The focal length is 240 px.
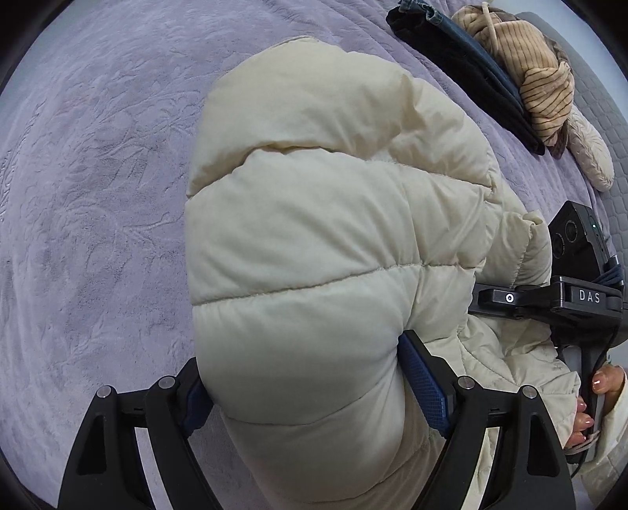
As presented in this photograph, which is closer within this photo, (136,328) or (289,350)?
(289,350)

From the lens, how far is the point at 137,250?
0.127 m

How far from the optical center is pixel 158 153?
136mm

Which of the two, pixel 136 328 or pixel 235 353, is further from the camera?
pixel 136 328

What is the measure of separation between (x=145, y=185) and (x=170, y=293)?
0.079 metres

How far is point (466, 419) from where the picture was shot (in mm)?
49

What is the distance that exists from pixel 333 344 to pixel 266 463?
6.6cm

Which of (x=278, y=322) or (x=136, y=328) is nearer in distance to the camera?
(x=278, y=322)

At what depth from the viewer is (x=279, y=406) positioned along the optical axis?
0.233ft

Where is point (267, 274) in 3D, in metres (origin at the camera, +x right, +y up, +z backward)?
(-0.014, -0.003, -0.067)

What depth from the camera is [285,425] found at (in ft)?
0.244

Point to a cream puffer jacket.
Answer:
[314, 235]

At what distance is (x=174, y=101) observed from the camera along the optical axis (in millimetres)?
148

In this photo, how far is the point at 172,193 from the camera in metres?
0.137

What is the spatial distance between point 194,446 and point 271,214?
17.0 centimetres

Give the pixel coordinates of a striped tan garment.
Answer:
(530, 67)

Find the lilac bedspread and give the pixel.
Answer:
(98, 196)

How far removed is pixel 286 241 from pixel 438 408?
0.242 ft

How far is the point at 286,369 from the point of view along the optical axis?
6.7 cm

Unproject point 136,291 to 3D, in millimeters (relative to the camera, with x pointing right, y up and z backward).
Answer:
(-121, -18, -128)
